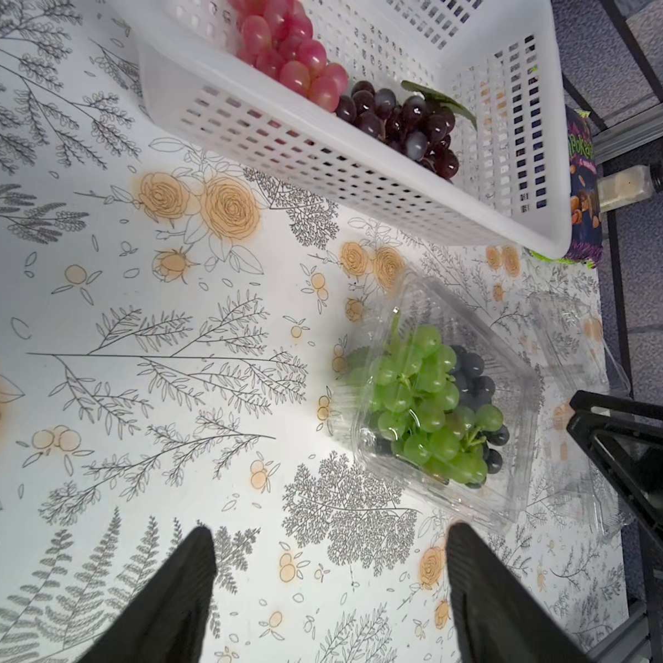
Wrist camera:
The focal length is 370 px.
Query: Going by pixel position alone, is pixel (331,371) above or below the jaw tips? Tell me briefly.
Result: Pixel (331,371) appears above the jaw tips in the shot.
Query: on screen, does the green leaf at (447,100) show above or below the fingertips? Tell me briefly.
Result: In the picture, the green leaf at (447,100) is above the fingertips.
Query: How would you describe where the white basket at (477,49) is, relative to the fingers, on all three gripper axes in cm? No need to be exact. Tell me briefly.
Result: The move is 15cm to the right, 15cm up and 39cm forward.
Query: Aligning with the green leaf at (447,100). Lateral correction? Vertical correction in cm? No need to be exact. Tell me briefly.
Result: That's 10cm to the right and 11cm up.
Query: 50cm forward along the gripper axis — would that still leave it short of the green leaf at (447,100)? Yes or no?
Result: no
